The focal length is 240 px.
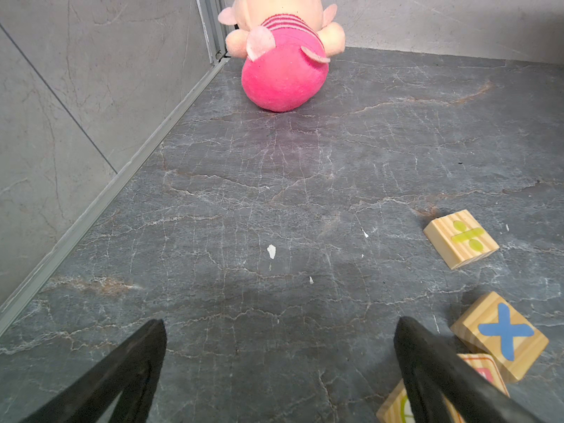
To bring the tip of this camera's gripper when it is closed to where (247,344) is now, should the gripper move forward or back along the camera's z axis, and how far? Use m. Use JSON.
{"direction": "forward", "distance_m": 0.047}

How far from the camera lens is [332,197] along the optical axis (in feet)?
0.654

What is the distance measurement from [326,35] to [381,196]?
174mm

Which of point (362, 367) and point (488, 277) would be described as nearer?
point (362, 367)

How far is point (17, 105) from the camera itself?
0.187 meters

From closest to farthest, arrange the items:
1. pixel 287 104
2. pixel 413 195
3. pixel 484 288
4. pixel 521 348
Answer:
1. pixel 521 348
2. pixel 484 288
3. pixel 413 195
4. pixel 287 104

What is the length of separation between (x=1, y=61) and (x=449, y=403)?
0.322m

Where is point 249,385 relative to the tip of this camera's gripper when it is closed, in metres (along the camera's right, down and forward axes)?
(-0.017, 0.042, 0.036)

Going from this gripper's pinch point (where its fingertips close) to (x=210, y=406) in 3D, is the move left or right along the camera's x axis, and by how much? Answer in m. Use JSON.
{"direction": "left", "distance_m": 0.037}

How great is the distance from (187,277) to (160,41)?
0.999 ft

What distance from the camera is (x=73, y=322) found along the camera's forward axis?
0.154m

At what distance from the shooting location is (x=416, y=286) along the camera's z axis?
158 mm

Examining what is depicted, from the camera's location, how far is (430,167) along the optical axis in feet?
0.698

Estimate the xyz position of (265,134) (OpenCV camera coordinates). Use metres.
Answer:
(-0.018, -0.076, 0.247)

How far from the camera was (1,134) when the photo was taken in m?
0.183

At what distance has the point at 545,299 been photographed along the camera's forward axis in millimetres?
150

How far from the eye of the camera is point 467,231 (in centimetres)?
16.2

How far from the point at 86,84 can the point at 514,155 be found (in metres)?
0.416

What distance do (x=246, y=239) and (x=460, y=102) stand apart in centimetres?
27.8

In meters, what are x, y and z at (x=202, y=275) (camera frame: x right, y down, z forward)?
(-0.056, 0.042, 0.168)

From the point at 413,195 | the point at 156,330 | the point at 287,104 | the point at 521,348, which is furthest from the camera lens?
the point at 287,104

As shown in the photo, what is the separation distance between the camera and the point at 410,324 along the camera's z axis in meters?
0.095

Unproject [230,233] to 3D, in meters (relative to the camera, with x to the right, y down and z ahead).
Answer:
(-0.040, 0.016, 0.185)

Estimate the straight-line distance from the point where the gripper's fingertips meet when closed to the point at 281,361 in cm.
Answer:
5.3

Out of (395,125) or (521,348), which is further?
(395,125)

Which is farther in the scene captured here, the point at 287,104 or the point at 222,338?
the point at 287,104

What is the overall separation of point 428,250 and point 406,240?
1.5 cm
